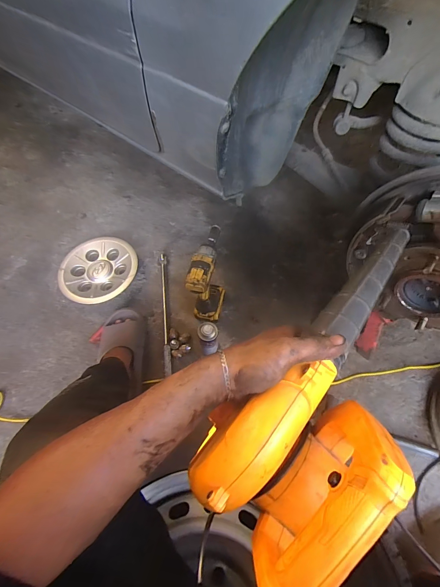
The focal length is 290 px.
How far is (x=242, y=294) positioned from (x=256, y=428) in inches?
27.81

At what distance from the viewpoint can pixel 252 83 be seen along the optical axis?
48.3 cm

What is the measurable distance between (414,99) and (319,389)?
0.56m

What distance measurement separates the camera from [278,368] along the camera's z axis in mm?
248

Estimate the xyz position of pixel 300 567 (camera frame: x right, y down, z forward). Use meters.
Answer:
(0.056, 0.191, 0.200)

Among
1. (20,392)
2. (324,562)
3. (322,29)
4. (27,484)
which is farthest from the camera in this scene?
(20,392)

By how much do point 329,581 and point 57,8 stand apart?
2.866 ft

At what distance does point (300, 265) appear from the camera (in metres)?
0.97

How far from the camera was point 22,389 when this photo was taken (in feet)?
2.66

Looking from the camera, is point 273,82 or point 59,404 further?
point 273,82

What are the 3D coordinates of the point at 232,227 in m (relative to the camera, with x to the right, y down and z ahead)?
(0.049, -0.248, 1.079)

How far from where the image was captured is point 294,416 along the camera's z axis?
25.2 cm

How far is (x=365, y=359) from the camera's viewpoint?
2.732 feet

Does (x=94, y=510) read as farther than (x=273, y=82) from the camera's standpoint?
No

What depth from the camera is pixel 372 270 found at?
0.34m

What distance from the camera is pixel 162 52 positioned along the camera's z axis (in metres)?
0.43

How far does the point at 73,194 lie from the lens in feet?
4.04

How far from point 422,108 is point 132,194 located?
100.9 cm

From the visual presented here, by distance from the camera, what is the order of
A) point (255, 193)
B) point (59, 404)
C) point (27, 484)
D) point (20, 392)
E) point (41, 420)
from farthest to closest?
1. point (255, 193)
2. point (20, 392)
3. point (59, 404)
4. point (41, 420)
5. point (27, 484)

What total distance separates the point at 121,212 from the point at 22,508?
43.33 inches

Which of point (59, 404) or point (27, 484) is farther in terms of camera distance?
point (59, 404)

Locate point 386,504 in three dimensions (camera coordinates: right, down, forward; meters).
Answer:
(0.111, 0.140, 0.191)

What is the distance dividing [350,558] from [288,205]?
111.9 centimetres
